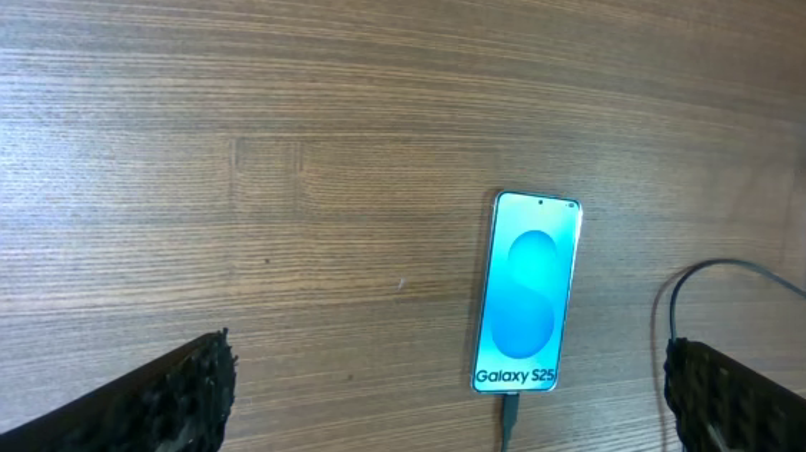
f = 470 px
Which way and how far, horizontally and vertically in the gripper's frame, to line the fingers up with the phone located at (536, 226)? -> right 5.6 cm, down 9.4 cm
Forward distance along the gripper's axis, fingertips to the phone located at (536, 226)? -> 22.2 cm
